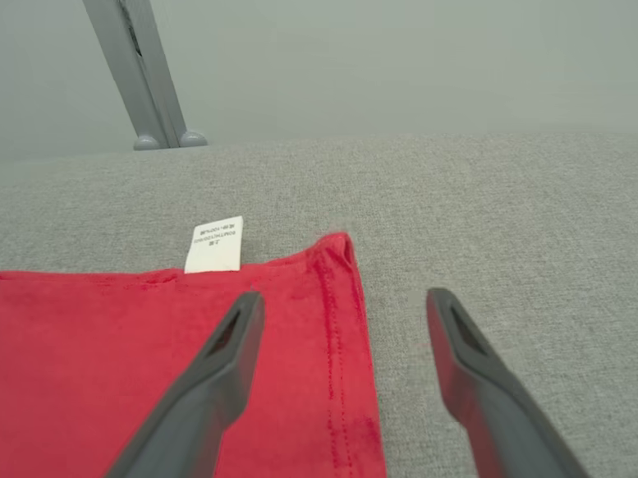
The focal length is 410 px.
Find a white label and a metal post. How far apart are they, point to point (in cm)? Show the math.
White label: at (214, 241), depth ≈ 20.1 cm
Metal post: at (132, 58), depth ≈ 51.5 cm
Gap across the image ≈ 32.5 cm
Depth gap = 51.5 - 20.1 = 31.4 cm
Distance = √(gap across the image² + depth gap²) = √(32.5² + 31.4²) = 45.2 cm
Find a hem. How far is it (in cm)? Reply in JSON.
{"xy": [342, 402], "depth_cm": 15.3}
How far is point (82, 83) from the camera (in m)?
0.53
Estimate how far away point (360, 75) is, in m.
0.55
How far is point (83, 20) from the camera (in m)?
0.48
